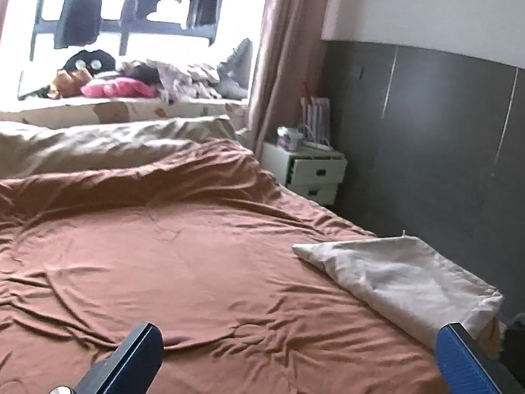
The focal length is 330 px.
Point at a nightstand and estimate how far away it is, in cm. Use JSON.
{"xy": [310, 172], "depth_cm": 179.1}
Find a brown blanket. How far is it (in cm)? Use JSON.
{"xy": [22, 281], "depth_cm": 47.7}
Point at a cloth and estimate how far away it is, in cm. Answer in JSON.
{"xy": [79, 25], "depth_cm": 134.4}
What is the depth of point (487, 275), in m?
1.39
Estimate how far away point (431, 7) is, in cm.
135.6
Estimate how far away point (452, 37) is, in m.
1.32
